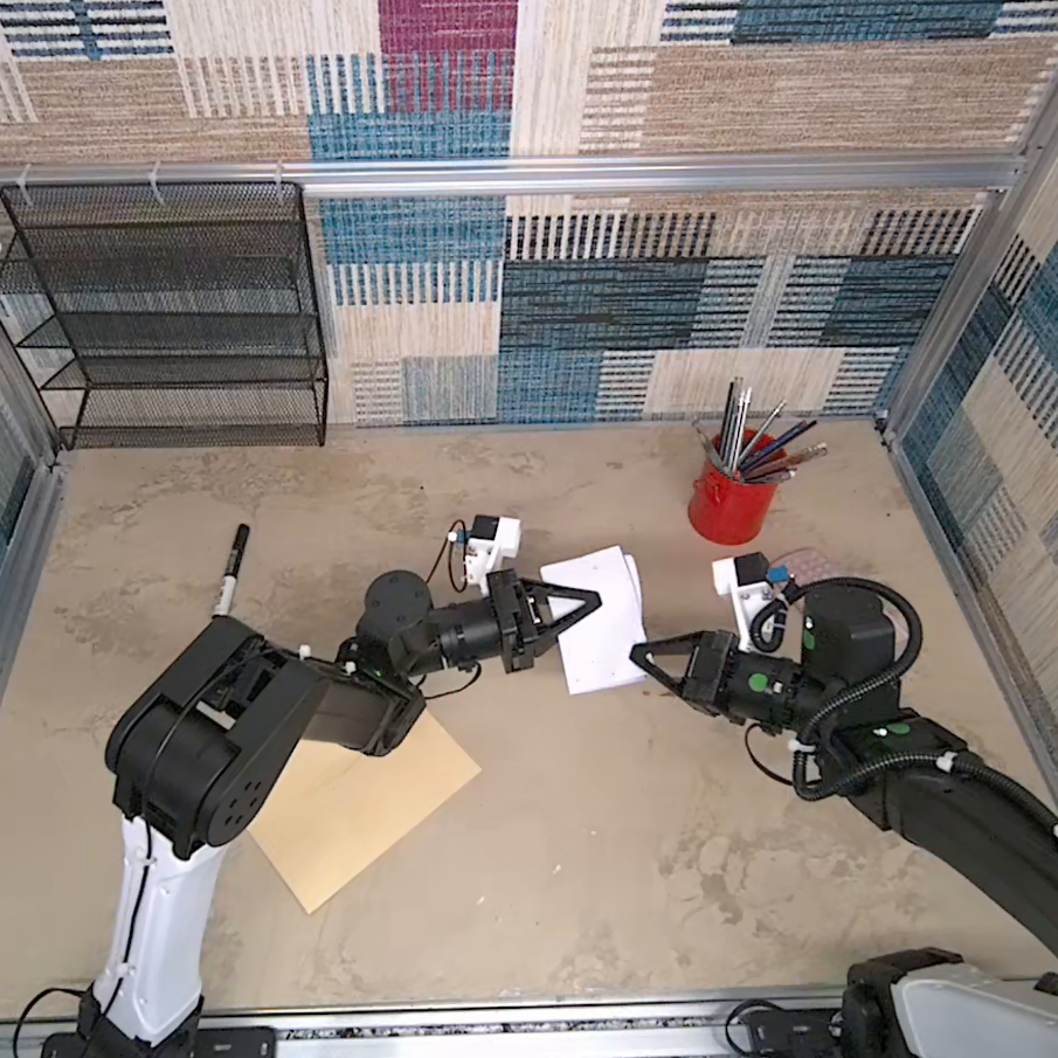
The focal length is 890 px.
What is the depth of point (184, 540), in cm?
111.5
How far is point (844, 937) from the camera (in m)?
0.820
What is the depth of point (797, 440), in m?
1.030
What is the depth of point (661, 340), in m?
1.167
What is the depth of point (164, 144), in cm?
93.4
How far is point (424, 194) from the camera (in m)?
0.989
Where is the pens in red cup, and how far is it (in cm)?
(753, 450), 106.8 cm
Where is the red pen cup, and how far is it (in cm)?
(726, 506), 106.6 cm
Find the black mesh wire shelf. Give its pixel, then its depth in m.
(137, 305), 1.109 m
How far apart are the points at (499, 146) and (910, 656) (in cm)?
64.5
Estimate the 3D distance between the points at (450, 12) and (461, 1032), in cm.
93.4
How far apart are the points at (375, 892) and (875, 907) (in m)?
0.472
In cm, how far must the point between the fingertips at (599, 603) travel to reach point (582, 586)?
2.2
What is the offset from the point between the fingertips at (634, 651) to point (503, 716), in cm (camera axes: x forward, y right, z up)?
12.1, -11.5, -8.8
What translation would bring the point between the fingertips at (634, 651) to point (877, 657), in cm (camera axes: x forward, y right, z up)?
-17.6, 14.2, 2.2
